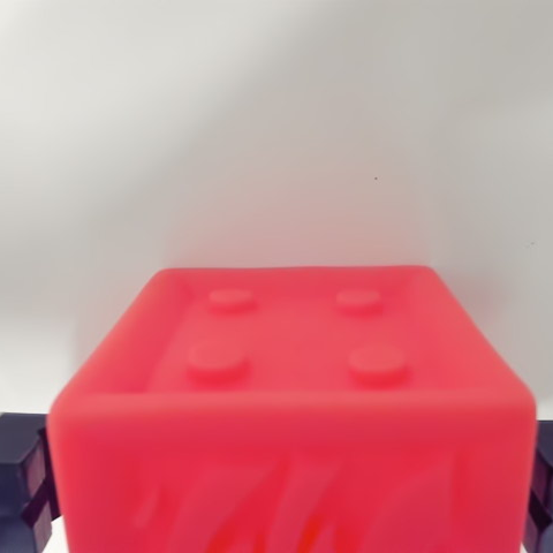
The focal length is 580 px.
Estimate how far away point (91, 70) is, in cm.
10.2
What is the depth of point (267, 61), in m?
0.101
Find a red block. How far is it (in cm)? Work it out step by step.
Position in the image: (258, 409)
Edge pixels: (52, 410), (533, 410)
Apparent size = 533 − 52 = 481 px
True size ≈ 5.5 cm
Distance from the camera = focal length × true size ÷ apparent size = 580 × 5.5 ÷ 481 = 6.6 cm
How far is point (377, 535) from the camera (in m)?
0.071
